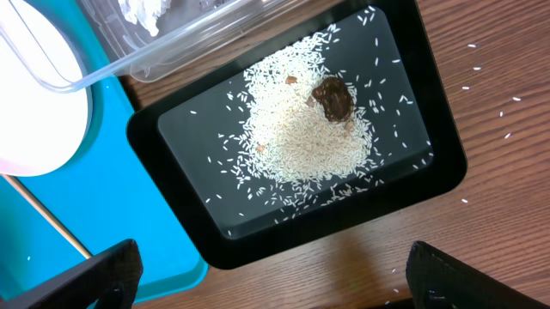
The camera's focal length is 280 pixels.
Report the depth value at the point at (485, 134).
0.270 m.

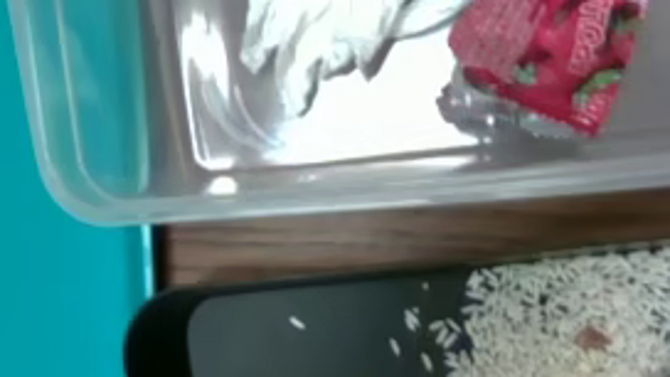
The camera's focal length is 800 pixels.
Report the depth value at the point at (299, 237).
0.303 m.

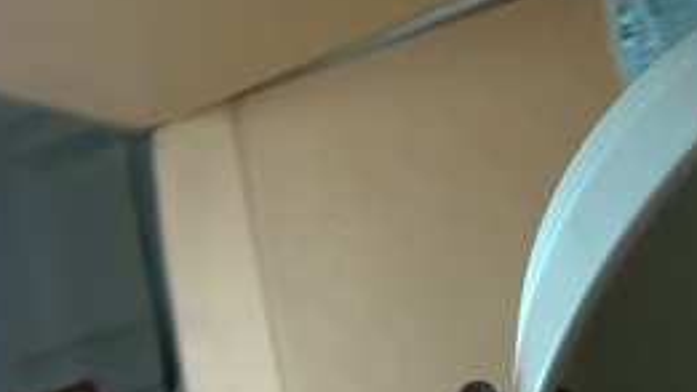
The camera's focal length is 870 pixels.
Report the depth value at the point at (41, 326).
3.152 m.

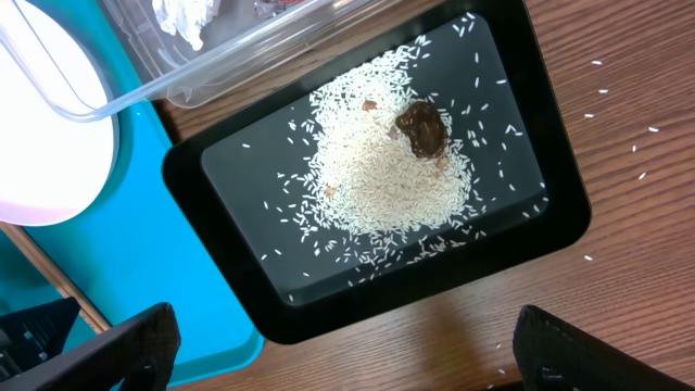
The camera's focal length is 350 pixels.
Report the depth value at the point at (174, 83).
0.181 m.

